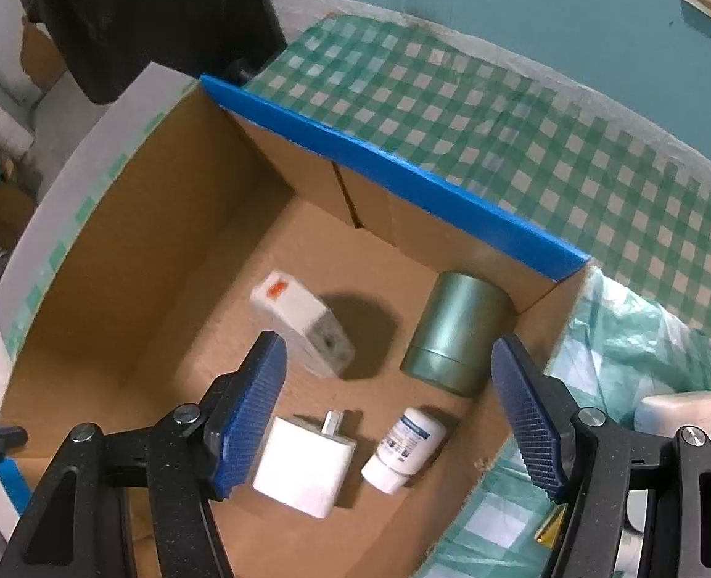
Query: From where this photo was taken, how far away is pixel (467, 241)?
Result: around 16.6 cm
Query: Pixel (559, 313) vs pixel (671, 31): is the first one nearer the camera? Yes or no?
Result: yes
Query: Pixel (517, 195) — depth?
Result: around 58.3 cm
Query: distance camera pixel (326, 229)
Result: around 26.5 cm
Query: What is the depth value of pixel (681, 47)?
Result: around 33.7 cm
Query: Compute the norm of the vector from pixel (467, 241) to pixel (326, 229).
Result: around 12.4 cm
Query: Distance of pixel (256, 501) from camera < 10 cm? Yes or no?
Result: no
